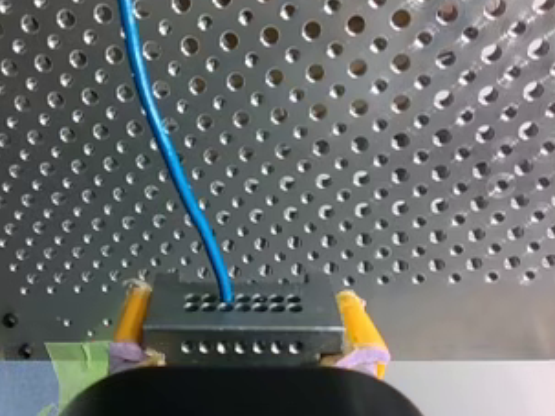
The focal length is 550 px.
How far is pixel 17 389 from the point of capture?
0.530 metres

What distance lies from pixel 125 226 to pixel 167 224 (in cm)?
2.8

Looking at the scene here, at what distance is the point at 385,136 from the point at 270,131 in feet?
0.196

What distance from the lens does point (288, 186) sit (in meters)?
0.314

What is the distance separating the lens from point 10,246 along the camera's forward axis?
35.2cm

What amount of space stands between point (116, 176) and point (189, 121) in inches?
2.32

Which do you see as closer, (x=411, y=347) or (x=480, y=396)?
(x=411, y=347)

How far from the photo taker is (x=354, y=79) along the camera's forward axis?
0.908 feet

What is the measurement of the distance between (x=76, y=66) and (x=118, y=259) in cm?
12.5

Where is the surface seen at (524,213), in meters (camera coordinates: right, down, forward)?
(0.132, 0.003, 0.307)

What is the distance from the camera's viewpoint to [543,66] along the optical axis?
0.267 meters

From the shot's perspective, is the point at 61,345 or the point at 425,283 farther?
the point at 61,345

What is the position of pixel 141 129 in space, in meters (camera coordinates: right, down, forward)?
(-0.075, -0.044, 0.302)

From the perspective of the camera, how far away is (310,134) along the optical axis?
11.56 inches

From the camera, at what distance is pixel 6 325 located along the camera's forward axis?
38.6 cm

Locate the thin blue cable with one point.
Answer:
(171, 165)

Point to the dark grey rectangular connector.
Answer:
(240, 332)

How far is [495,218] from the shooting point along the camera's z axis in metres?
0.312

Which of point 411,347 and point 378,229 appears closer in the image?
point 378,229
